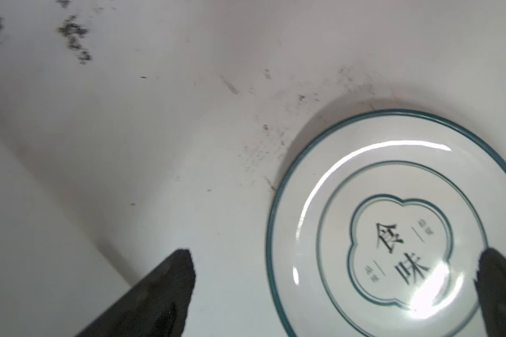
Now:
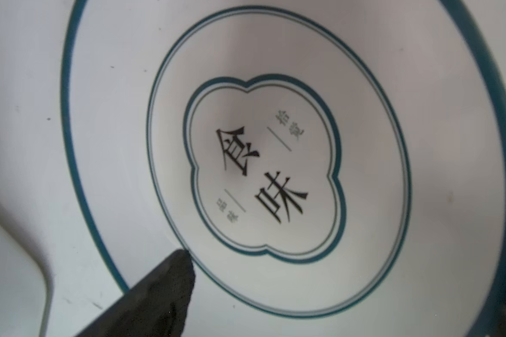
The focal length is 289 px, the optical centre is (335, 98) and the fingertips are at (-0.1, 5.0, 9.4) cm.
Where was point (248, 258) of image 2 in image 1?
[380, 307]
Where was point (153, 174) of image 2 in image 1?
[318, 245]
